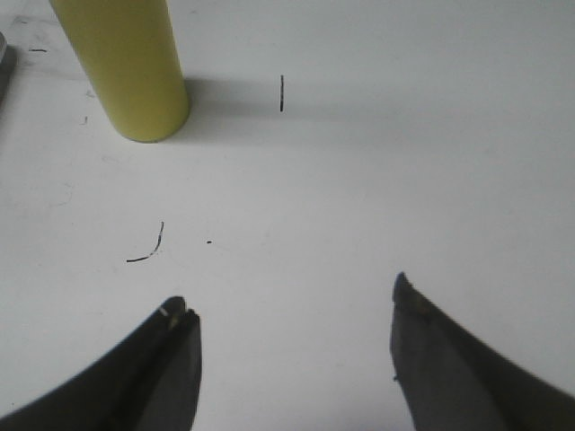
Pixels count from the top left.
the cup at pixel (120, 38) lateral offset from the gripper axis: left 10 cm
the cup at pixel (120, 38) forward separation from fingertips along the gripper's pointing direction: 17 cm
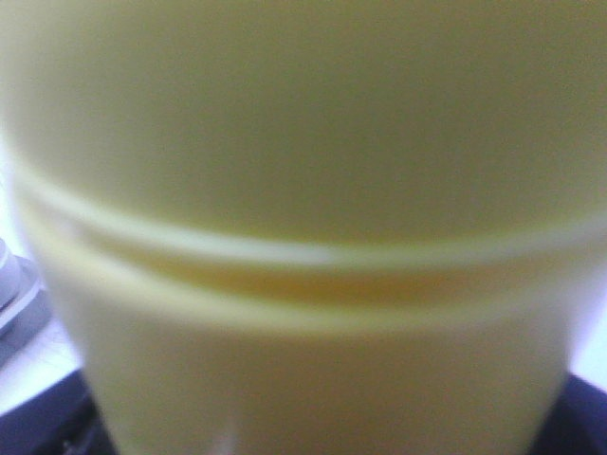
the cup at pixel (315, 220) forward separation from fingertips along the gripper's pointing direction: 13 cm
